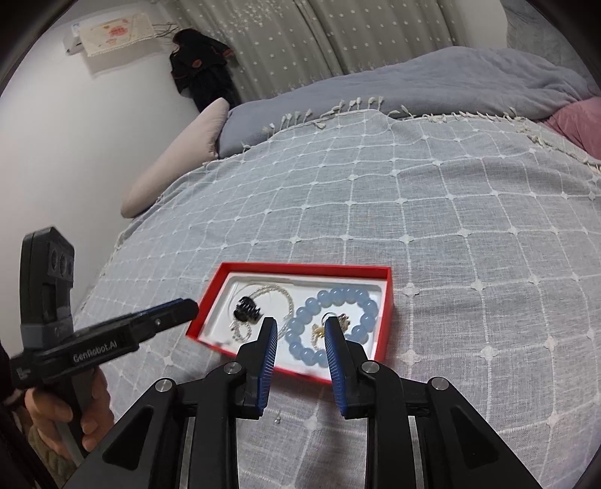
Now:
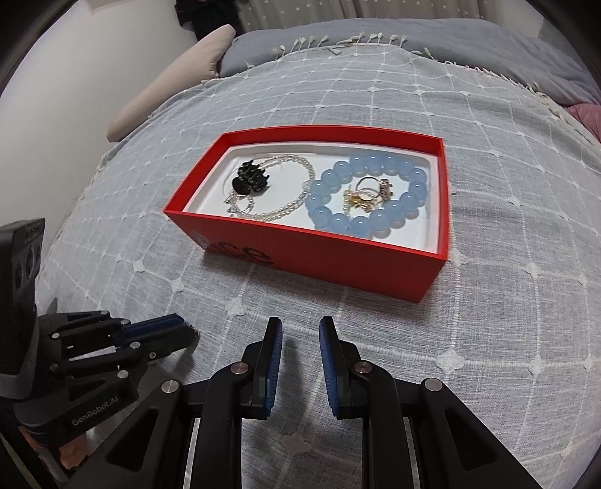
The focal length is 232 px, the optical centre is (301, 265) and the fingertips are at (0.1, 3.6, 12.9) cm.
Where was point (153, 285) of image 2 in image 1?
[182, 378]
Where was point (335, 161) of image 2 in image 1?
[307, 297]
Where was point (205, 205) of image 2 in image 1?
[216, 329]
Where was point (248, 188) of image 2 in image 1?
[246, 317]
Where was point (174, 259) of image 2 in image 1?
[198, 359]
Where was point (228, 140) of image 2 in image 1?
[228, 268]
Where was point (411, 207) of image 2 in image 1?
[360, 336]
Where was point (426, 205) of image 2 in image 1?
[373, 331]
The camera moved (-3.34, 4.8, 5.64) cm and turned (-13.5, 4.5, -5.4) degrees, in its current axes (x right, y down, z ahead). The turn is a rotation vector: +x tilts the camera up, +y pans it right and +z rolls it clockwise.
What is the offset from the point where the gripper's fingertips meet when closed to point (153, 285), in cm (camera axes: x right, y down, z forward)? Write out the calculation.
In image 1: (182, 378)
Lens distortion: too large to triangulate
Depth ≈ 19.3 cm
Right of the camera ≈ -14.5 cm
Down from the camera ≈ 2.0 cm
Offset = (right, down, depth) - fingertips = (-14.5, 2.0, 19.3) - (0.1, 3.6, 12.9) = (-14.6, -1.6, 6.4) cm
Between the fingers? no
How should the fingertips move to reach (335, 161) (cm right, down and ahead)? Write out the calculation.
In image 1: (307, 297)
Lens distortion: too large to triangulate
Depth ≈ 14.5 cm
Right of the camera ≈ 2.3 cm
Down from the camera ≈ -7.0 cm
Offset = (right, down, depth) - fingertips = (2.3, -7.0, 14.5) - (0.1, 3.6, 12.9) = (2.2, -10.6, 1.6) cm
Between the fingers? no
